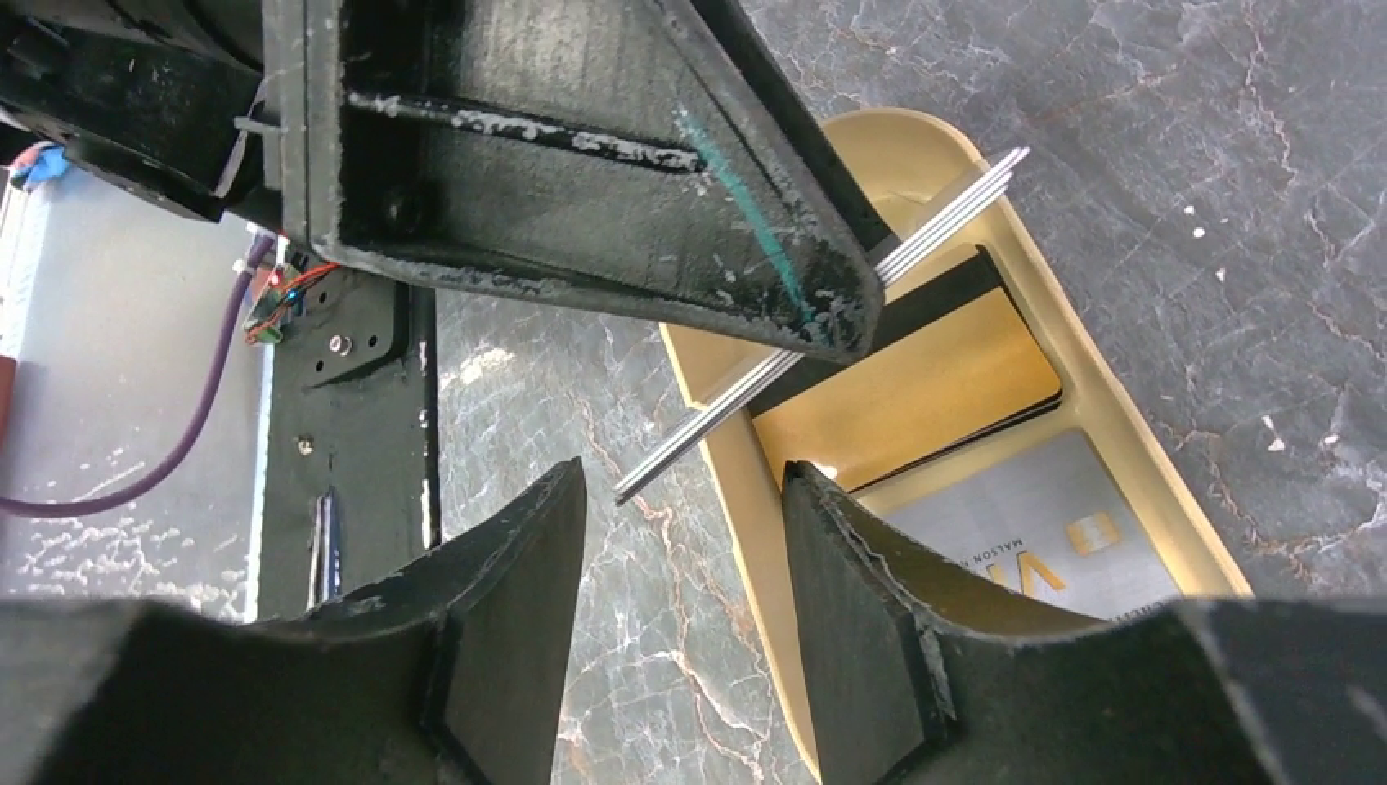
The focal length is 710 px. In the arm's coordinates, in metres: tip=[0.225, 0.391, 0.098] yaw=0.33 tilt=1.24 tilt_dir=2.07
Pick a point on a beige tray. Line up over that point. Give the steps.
Beige tray: pixel (903, 148)
Spot straight below the gripper: (811, 523)
Gap right in the image: about 0.044 m
Gap up in the image: about 0.104 m
Image right, in the arm's axes = (cos(yaw), sin(yaw)) = (cos(0.33), sin(0.33)) = (0.946, 0.324)
Image up, in the arm's axes = (-sin(yaw), cos(yaw)) = (-0.324, 0.946)
Move = gap right * image right + gap up * image up = 0.044 * (0.946, 0.324) + 0.104 * (-0.324, 0.946) = (0.008, 0.113) m
Goal = tip + move = (0.225, 0.391) + (0.008, 0.113) = (0.233, 0.504) m
Length of the move = sqrt(0.008^2 + 0.113^2) = 0.113 m
Lined up before moving (within 0.02 m)? 0.113 >= 0.02, so no
